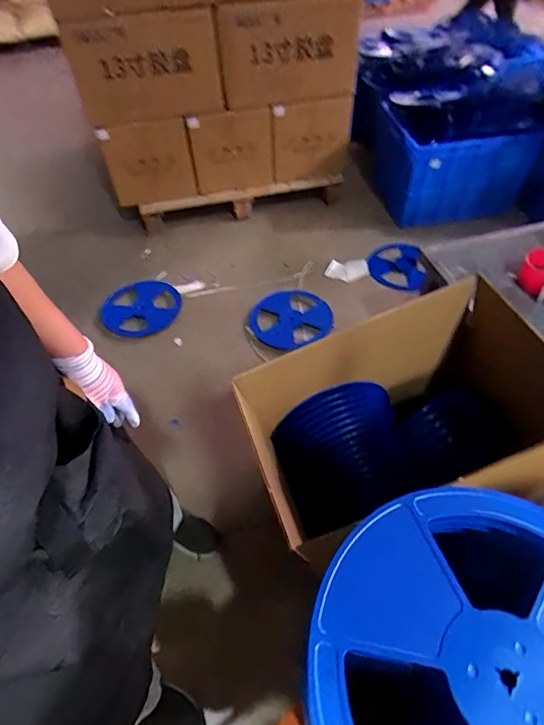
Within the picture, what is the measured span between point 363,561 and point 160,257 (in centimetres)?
175.2

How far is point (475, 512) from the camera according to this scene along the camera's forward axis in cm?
45.1

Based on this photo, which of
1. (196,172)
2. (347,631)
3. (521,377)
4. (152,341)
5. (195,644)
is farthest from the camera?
(196,172)

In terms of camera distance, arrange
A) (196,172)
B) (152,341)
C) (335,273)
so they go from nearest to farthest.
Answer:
(152,341) < (335,273) < (196,172)

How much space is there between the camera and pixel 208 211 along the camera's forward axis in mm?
2083

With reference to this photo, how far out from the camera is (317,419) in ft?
3.471

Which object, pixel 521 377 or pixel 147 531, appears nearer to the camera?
pixel 147 531

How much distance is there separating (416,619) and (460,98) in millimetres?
2241

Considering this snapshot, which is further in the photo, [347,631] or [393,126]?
[393,126]

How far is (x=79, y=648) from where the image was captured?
49.3cm

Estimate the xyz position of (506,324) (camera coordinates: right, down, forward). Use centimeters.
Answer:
(47.3, -7.7, 87.3)

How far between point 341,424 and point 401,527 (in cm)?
59.4

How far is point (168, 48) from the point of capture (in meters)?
1.625

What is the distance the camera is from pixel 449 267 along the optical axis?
1.235 meters

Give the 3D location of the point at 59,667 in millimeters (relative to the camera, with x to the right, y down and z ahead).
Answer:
(-229, 329, 468)

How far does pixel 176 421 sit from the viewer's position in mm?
1438

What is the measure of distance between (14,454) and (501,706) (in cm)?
42.1

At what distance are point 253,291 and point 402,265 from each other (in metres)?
0.671

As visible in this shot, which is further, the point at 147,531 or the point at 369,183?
the point at 369,183

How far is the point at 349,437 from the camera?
1014 mm

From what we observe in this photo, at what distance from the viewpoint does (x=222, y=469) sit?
138.0 cm

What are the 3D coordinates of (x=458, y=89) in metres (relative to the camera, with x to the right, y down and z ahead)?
(0.857, -1.253, 1.989)

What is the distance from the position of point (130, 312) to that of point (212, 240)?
0.494 m
